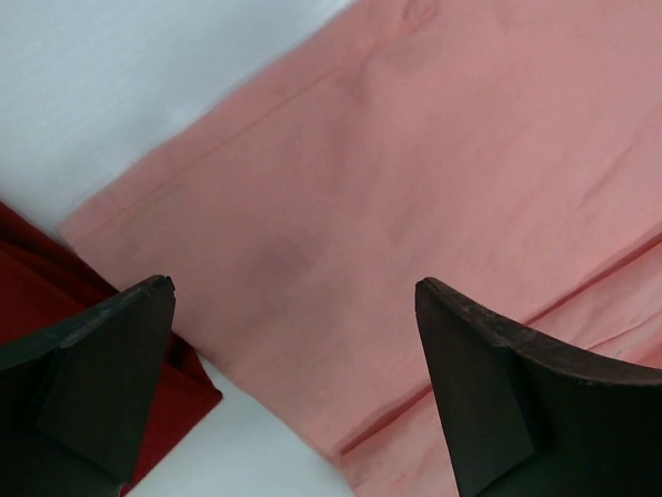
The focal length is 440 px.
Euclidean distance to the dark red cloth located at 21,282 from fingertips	0.099 m
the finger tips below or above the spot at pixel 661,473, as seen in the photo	above
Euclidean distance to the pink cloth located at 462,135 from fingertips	0.100 m
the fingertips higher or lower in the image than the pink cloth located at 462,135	lower
